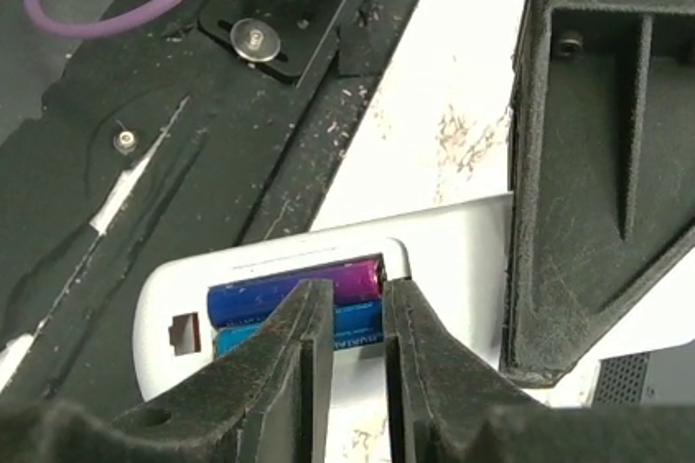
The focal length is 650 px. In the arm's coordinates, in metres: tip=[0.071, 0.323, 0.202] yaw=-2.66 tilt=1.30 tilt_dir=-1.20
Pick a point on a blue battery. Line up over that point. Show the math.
Blue battery: at (358, 323)
Spot straight below the gripper: (353, 299)
Error right in the picture ≈ 0.001 m
Error up in the picture ≈ -0.005 m
Picture right, in the arm's axes = (cos(yaw), sin(yaw)) = (cos(-2.66), sin(-2.66)) = (-0.886, -0.463)
Picture up, in the arm's axes = (-sin(yaw), cos(yaw)) = (0.463, -0.886)
Move = error right × picture right + error up × picture up = 0.001 × (-0.886, -0.463) + (-0.005) × (0.463, -0.886) = (-0.003, 0.004) m
New position = tip + move = (0.071, 0.323) + (-0.003, 0.004) = (0.068, 0.327) m
Distance to move = √((-0.003)² + 0.004²) = 0.005 m
Lined up to begin with (within 0.02 m)? 0.005 < 0.02, so yes
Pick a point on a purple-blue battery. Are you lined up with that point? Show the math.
Purple-blue battery: at (241, 302)
Spot straight below the gripper: (353, 299)
Error right in the picture ≈ -0.024 m
Error up in the picture ≈ 0.001 m
Picture right, in the arm's axes = (cos(yaw), sin(yaw)) = (cos(-2.66), sin(-2.66)) = (-0.886, -0.463)
Picture up, in the arm's axes = (-sin(yaw), cos(yaw)) = (0.463, -0.886)
Move = error right × picture right + error up × picture up = -0.024 × (-0.886, -0.463) + 0.001 × (0.463, -0.886) = (0.022, 0.010) m
New position = tip + move = (0.071, 0.323) + (0.022, 0.010) = (0.093, 0.333) m
Distance to move = √(0.022² + 0.010²) = 0.024 m
Lined up (within 0.02 m)? 0.024 ≥ 0.02, so no
